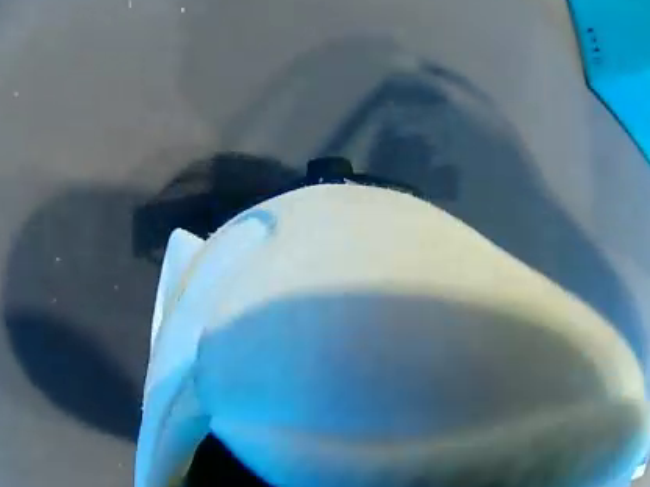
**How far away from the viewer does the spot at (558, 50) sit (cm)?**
Looks like 18.7 cm.

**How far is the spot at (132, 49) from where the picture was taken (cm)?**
10.4 cm from the camera.

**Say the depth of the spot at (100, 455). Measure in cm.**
Roughly 9.9 cm from the viewpoint.

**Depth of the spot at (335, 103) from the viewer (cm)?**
Close to 13.1 cm.

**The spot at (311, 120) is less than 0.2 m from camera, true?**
Yep.

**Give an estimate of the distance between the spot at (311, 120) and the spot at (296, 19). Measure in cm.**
My estimate is 5.4 cm.

